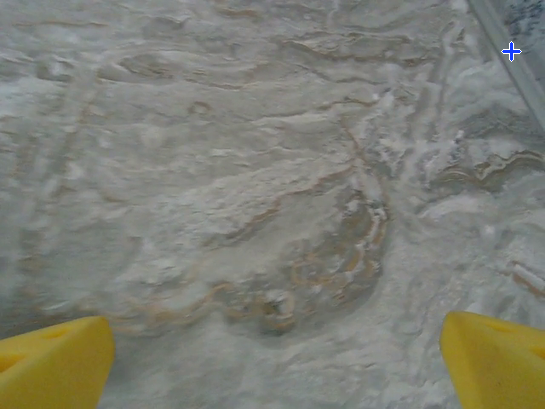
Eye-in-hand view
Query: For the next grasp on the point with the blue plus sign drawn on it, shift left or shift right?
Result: right
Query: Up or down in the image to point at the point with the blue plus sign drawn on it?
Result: up
